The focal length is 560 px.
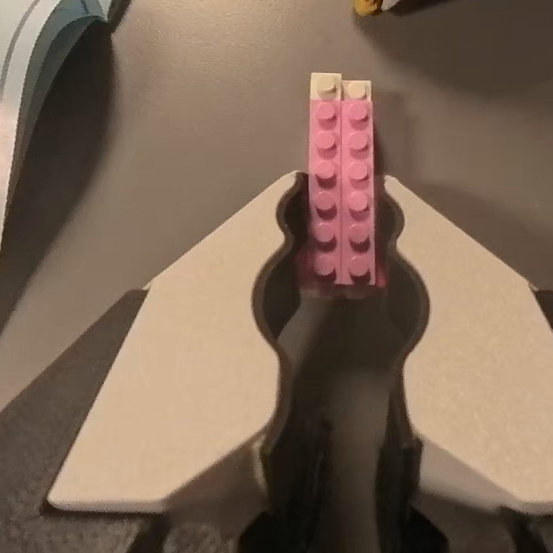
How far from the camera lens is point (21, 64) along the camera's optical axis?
14.0 cm

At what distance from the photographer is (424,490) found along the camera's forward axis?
72 millimetres

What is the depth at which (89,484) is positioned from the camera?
0.07 meters

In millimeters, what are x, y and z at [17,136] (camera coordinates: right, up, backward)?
(-61, 34, -143)

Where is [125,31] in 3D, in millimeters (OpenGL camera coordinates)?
(-44, 73, -169)

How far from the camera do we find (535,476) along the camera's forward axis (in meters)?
0.07

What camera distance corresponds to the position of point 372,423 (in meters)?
0.14

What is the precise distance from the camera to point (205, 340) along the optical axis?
8.8 centimetres

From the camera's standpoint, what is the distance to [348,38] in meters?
0.16

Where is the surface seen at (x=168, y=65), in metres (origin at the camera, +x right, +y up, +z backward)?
(-0.031, 0.062, -0.165)

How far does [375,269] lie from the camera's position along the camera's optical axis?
13.2 cm

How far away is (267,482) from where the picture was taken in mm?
73
